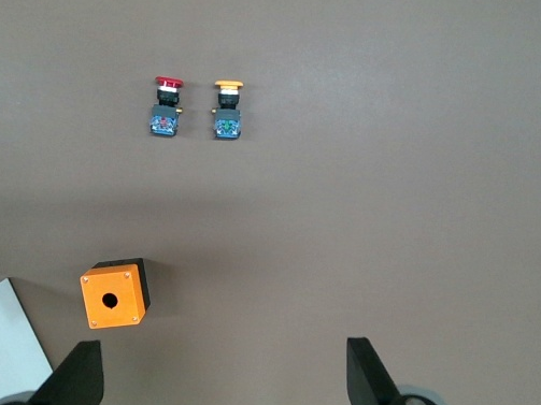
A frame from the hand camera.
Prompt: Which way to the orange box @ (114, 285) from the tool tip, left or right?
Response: Left.

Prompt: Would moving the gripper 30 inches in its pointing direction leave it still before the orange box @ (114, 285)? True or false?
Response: False.

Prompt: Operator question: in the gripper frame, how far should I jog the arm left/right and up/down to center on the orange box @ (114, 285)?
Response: 6.8 inches left; 4.3 inches down.

